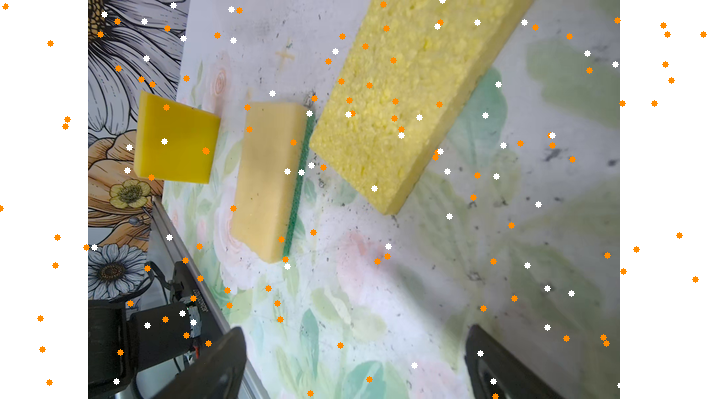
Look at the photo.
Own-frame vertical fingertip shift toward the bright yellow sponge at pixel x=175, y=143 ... Up
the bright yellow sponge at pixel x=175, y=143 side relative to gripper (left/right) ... Left
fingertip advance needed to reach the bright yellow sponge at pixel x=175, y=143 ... 20.3 cm
